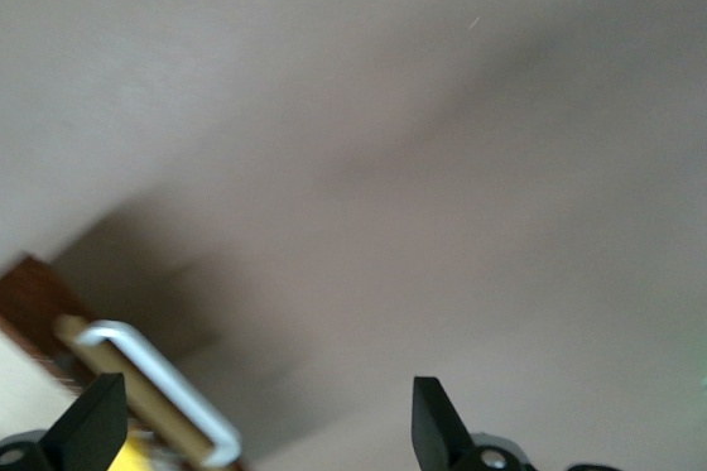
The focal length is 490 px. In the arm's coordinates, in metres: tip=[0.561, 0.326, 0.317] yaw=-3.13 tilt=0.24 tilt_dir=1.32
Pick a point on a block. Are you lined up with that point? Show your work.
Block: pixel (124, 467)
Going straight down, the gripper lands at: (312, 158)
Gap right in the picture ≈ -0.154 m
Gap up in the picture ≈ -0.229 m
Picture right, in the arm's axes = (cos(yaw), sin(yaw)) = (cos(-3.13), sin(-3.13)) = (-1.000, -0.012)
Picture up, in the arm's axes = (-sin(yaw), cos(yaw)) = (0.012, -1.000)
Move = gap right × picture right + gap up × picture up = -0.154 × (-1.000, -0.012) + (-0.229) × (0.012, -1.000) = (0.151, 0.231) m
Target = tip + move = (0.561, 0.326) + (0.151, 0.231) = (0.712, 0.557) m
Distance to move = √(0.151² + 0.231²) = 0.276 m
Lined up (within 0.02 m)? 0.276 ≥ 0.02, so no
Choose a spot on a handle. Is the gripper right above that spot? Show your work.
Handle: pixel (173, 384)
Going straight down, the gripper lands at: (312, 158)
Gap right in the picture ≈ -0.110 m
Gap up in the picture ≈ -0.158 m
Picture right, in the arm's axes = (cos(yaw), sin(yaw)) = (cos(-3.13), sin(-3.13)) = (-1.000, -0.012)
Picture up, in the arm's axes = (-sin(yaw), cos(yaw)) = (0.012, -1.000)
Move = gap right × picture right + gap up × picture up = -0.110 × (-1.000, -0.012) + (-0.158) × (0.012, -1.000) = (0.108, 0.159) m
Target = tip + move = (0.561, 0.326) + (0.108, 0.159) = (0.669, 0.485) m
Distance to move = √(0.108² + 0.159²) = 0.192 m
Lined up (within 0.02 m)? 0.192 ≥ 0.02, so no
